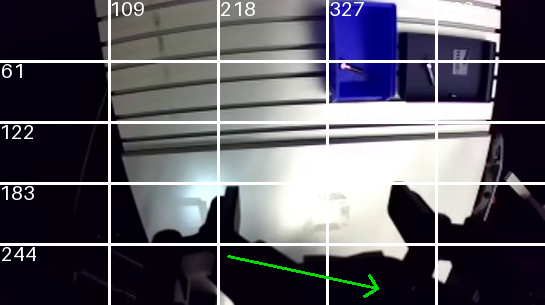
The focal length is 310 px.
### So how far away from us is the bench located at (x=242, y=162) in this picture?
59.4 cm.

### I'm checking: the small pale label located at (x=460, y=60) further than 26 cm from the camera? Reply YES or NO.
YES.

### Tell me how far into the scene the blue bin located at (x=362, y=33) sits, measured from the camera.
49.1 cm.

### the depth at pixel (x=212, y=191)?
62.3 cm.

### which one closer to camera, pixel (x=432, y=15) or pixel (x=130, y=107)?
Pixel (x=432, y=15).

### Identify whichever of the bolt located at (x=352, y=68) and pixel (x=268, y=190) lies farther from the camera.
Pixel (x=268, y=190).

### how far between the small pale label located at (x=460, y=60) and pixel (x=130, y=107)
64.9 cm.

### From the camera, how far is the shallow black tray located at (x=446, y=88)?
51.7 cm.

